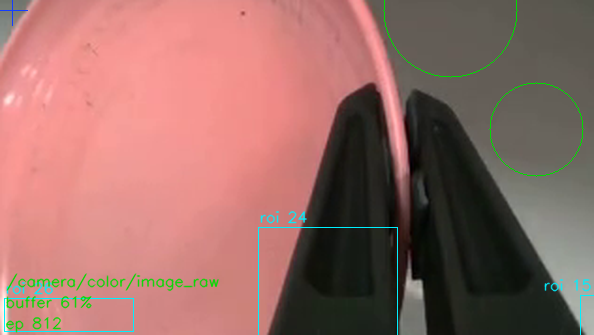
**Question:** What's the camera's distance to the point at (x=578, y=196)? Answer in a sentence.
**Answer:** The point at (x=578, y=196) sits about 29.0 centimetres away.

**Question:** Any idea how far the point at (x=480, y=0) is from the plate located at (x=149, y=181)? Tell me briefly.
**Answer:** roughly 26.0 centimetres

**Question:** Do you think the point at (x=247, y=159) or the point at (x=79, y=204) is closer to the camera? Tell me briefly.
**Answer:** The point at (x=247, y=159), I think.

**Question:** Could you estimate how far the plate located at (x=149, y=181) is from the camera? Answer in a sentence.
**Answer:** Its depth is about 17.3 centimetres.

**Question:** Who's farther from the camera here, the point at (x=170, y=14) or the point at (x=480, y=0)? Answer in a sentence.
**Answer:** The farther one is the point at (x=480, y=0).

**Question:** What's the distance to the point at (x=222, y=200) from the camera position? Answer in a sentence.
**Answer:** I'd estimate 15.7 centimetres.

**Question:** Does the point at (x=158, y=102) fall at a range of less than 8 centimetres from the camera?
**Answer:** No

